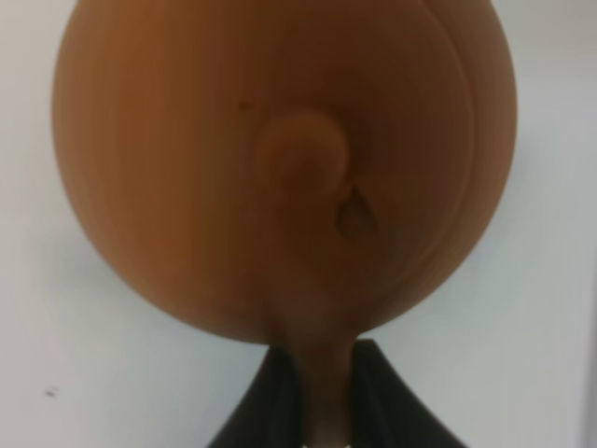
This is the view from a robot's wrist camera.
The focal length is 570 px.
closest to lens, point column 195, row 364 or point column 44, row 225 ... point column 44, row 225
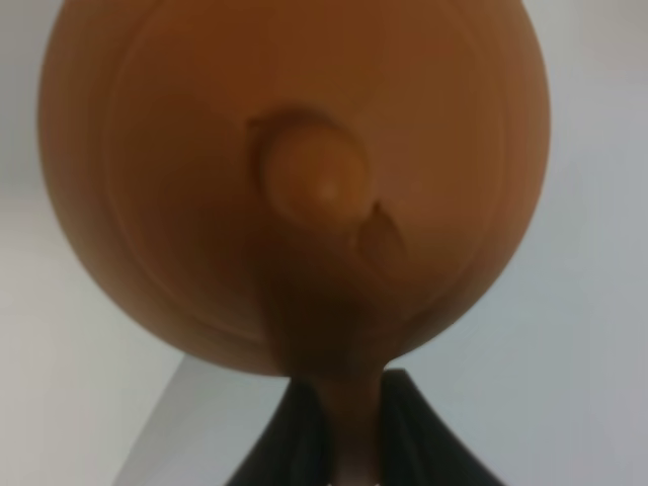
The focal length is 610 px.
closest to lens, point column 4, row 436 or point column 463, row 468 ... point column 463, row 468
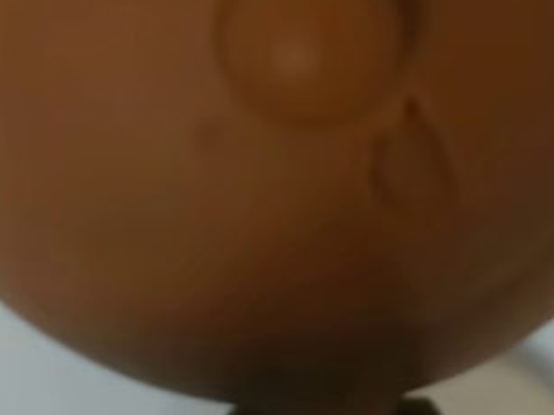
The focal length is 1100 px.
closest to lens, point column 314, row 129 or point column 507, row 361 ... point column 314, row 129
